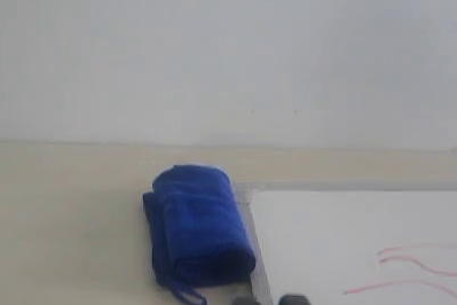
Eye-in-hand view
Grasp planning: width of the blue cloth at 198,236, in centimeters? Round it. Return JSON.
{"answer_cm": 8}
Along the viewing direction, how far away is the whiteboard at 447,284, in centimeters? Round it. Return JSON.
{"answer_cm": 47}
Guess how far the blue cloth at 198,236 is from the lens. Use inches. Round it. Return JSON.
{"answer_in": 18}
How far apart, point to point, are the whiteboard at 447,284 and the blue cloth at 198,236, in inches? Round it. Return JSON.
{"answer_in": 8}
